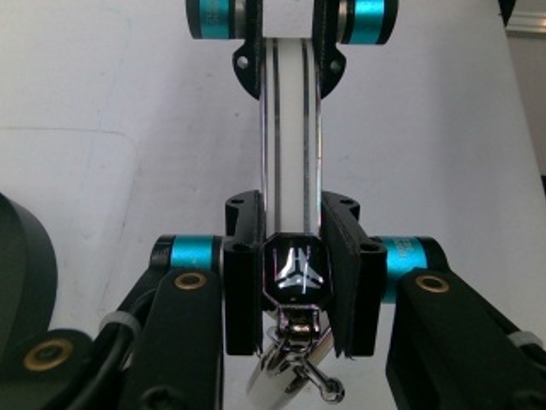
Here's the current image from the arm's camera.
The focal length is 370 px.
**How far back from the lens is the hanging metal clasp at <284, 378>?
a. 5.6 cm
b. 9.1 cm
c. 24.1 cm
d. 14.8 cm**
b

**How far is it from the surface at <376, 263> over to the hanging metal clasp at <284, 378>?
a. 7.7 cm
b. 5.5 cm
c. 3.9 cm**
c

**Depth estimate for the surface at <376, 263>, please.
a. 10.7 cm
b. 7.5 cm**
b

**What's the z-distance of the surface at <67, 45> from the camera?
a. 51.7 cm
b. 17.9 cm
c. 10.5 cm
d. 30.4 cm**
d

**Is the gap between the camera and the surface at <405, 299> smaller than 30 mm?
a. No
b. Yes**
a

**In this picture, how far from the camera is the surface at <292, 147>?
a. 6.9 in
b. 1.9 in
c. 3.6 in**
c

